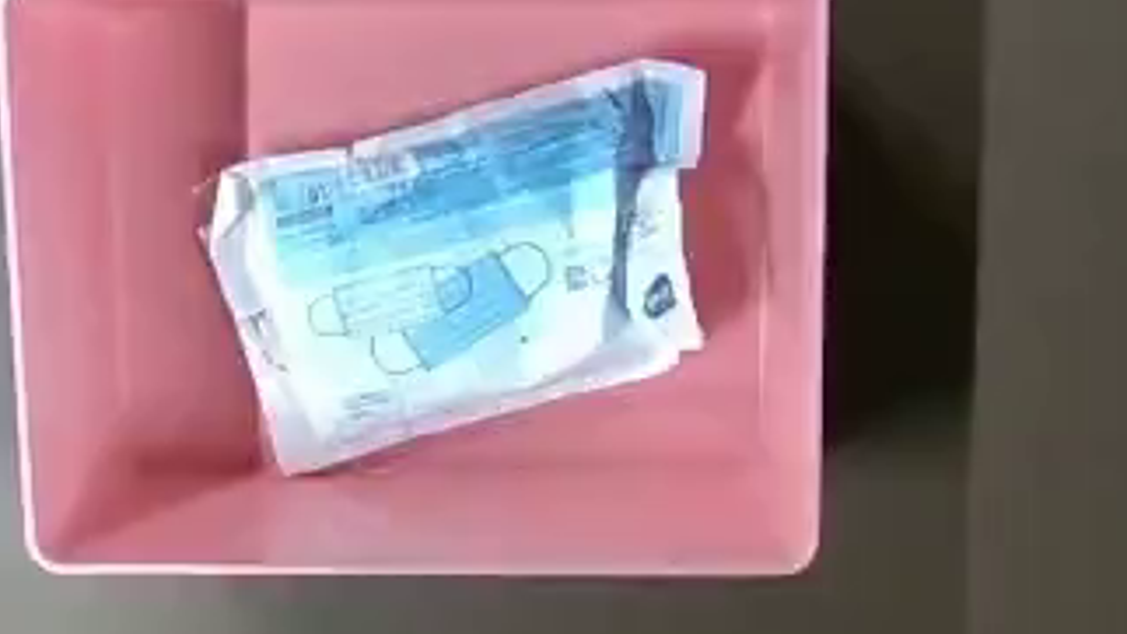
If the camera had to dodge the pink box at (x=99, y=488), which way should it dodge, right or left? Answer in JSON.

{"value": "right"}

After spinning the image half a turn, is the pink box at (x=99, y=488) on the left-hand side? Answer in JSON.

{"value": "no"}

